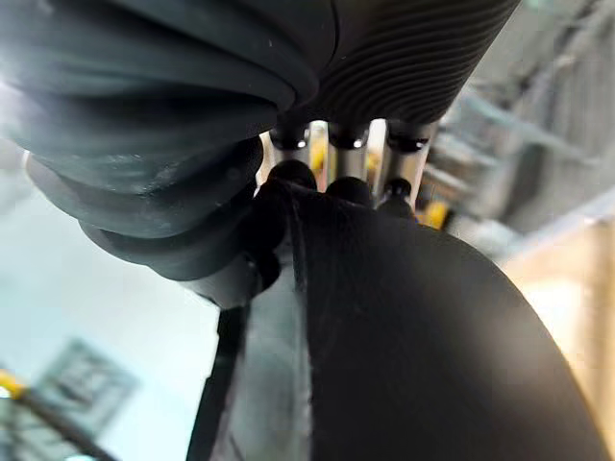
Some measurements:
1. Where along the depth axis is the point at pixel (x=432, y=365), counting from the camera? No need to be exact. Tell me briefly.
I'd estimate 5 cm.
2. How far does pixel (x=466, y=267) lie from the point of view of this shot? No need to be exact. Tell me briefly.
I'd estimate 7 cm.
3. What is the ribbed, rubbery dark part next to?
It is next to the smooth black curved part.
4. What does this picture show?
A close-up of dark gripper parts, with a ribbed rubbery piece, a smooth black piece and short shiny metal posts, in front of a blurry background.
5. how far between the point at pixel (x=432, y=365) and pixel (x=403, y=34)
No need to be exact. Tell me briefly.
They're about 6 cm apart.
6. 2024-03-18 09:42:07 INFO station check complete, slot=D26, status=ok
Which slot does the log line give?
The log line gives slot D26.
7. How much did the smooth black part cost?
Can't tell from the photo.
